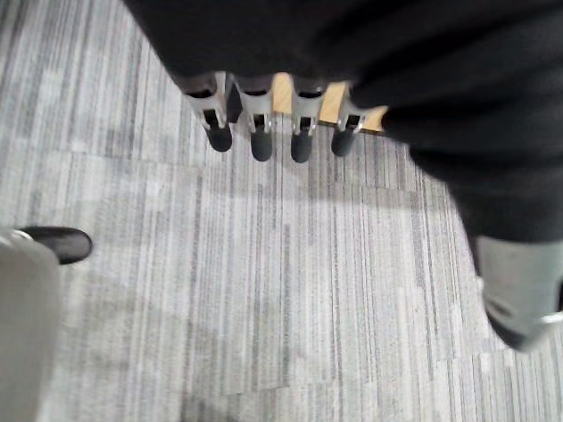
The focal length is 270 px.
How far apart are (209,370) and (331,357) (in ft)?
0.860

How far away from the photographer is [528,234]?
0.063 metres

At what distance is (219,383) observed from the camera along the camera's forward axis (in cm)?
52.8

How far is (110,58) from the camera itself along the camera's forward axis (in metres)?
0.583

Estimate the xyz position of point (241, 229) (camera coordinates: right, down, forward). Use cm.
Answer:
(-8.7, 4.1, 58.6)

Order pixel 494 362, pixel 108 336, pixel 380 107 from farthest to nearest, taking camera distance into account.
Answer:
pixel 494 362 > pixel 108 336 > pixel 380 107

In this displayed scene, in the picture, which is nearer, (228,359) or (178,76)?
(178,76)

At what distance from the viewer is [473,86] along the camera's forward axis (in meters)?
0.051

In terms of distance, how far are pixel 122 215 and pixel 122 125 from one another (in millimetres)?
185

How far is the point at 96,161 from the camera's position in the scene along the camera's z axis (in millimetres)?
541

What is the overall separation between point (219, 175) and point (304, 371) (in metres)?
0.463

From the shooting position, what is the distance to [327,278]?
61.8 cm

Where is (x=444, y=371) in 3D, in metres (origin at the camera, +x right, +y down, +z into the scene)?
(0.417, 0.410, 0.665)

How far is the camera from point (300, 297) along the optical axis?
1.950 ft

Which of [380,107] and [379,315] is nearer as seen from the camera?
[380,107]

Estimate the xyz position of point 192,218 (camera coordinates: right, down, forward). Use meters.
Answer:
(-0.184, 0.015, 0.566)

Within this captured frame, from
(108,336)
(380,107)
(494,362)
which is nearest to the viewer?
(380,107)

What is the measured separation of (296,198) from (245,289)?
234 mm

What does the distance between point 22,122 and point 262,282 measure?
21.51 inches

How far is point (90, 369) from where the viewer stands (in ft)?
1.564

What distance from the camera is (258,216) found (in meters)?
0.600

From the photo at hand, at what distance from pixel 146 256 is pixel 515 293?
0.569 metres

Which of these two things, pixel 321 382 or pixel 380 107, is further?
pixel 321 382
